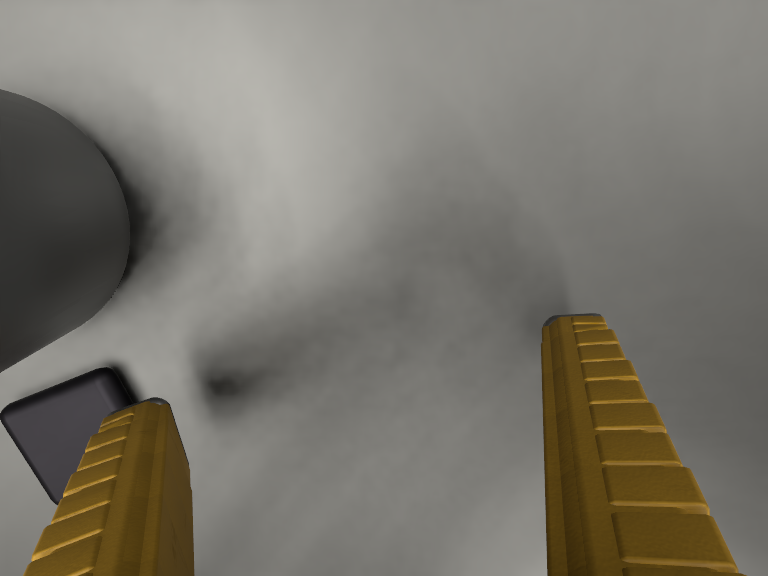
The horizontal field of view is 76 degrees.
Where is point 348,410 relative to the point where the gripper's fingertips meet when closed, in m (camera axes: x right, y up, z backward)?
(-0.007, -0.013, -0.030)

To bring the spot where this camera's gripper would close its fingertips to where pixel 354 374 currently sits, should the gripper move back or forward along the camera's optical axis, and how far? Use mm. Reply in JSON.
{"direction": "forward", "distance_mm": 26}

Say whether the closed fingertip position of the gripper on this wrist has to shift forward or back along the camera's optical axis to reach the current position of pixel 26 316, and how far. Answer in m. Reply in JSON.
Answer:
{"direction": "back", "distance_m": 0.043}

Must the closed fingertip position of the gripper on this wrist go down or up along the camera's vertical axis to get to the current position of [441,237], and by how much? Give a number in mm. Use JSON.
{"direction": "up", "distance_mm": 54}

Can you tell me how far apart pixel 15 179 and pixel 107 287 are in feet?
0.18

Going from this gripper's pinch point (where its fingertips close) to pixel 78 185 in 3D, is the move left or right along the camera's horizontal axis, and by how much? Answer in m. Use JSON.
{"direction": "left", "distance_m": 0.081}

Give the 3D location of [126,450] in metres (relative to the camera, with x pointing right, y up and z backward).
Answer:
(-0.065, -0.041, -0.125)

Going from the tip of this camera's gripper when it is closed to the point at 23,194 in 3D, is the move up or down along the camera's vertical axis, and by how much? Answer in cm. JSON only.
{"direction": "up", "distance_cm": 5.8}

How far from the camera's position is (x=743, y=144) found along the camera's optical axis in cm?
17.8

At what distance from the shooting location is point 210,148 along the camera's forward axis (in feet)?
0.56

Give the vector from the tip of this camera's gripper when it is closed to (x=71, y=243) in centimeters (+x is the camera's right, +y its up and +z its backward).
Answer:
(-7.8, 4.8, 3.0)

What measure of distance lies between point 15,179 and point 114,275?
55 mm

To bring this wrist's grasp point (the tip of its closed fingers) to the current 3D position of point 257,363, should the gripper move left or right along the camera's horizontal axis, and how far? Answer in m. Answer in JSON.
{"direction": "left", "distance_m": 0.041}

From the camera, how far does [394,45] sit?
0.543 feet

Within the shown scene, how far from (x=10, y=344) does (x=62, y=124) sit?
73 mm

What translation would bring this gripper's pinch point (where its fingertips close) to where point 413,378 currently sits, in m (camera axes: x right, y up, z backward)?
(0.018, 0.000, -0.028)

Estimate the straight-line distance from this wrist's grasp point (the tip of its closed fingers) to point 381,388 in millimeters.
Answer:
29

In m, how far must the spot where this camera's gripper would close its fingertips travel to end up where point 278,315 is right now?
0.05

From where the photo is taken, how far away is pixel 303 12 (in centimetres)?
16.2

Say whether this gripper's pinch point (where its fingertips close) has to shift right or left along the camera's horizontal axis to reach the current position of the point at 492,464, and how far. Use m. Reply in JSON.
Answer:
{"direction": "right", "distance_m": 0.051}
